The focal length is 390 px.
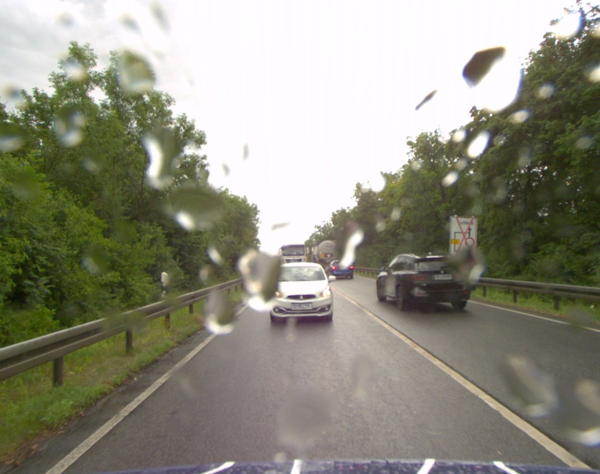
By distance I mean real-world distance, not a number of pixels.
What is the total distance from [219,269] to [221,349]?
23.5 meters

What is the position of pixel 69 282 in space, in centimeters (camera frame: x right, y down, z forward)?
(-587, 118, 981)

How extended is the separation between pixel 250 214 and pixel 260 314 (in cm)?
3674

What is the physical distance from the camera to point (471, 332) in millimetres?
8357

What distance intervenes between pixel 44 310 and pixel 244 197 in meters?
42.0

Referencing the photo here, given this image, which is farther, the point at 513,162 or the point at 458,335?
the point at 513,162

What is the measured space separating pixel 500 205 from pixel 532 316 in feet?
30.6

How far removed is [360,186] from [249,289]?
101 ft

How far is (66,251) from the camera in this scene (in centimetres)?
1039

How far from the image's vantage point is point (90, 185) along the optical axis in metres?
13.4

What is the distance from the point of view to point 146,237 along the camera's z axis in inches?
628

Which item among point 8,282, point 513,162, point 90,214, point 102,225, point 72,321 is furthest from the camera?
point 513,162

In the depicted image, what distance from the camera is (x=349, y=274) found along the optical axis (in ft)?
97.7

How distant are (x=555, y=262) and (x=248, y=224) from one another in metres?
38.7

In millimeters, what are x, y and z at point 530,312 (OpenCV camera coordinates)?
(6486, 2148, 10864)

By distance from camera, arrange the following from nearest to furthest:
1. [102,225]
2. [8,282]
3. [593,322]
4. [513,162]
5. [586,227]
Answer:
[8,282] < [593,322] < [102,225] < [586,227] < [513,162]

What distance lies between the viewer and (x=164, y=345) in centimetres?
762

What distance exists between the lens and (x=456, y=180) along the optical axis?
2730 cm

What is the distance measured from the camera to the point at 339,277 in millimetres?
30615

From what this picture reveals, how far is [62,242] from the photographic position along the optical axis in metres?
10.2

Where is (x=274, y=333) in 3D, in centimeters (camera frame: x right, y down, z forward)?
(-62, 230, 906)

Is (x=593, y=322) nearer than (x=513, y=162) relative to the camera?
Yes

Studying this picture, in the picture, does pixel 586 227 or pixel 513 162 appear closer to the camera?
pixel 586 227
